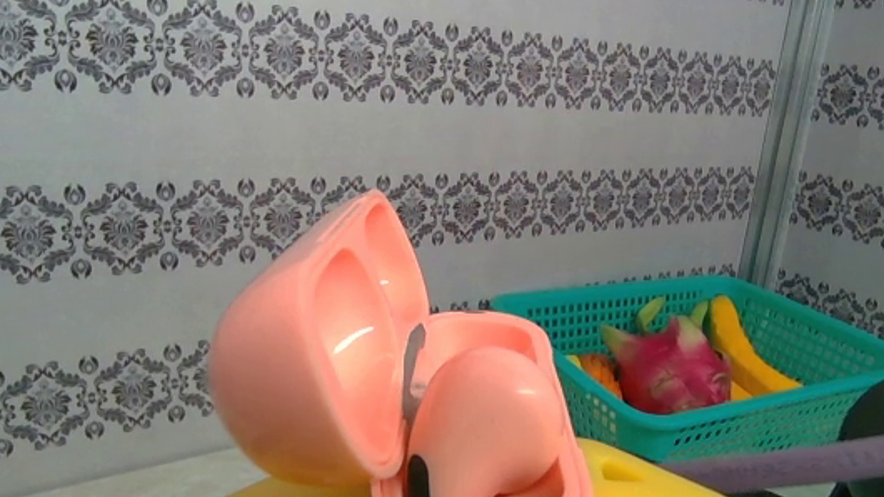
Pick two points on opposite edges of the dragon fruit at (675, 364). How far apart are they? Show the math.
True size: about 9.7 cm
Edges: (621, 371), (725, 358)
Apparent size = sqrt((725 - 621)^2 + (371 - 358)^2) = 105 px
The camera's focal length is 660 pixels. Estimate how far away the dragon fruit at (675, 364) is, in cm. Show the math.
Depth = focal length * true size / apparent size = 660 * 9.7 / 105 = 61.0 cm
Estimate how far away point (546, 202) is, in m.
0.693
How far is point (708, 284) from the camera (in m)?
0.799
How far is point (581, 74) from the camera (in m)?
0.672
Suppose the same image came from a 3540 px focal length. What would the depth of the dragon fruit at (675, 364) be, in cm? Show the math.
Depth = focal length * true size / apparent size = 3540 * 9.7 / 105 = 327.0 cm
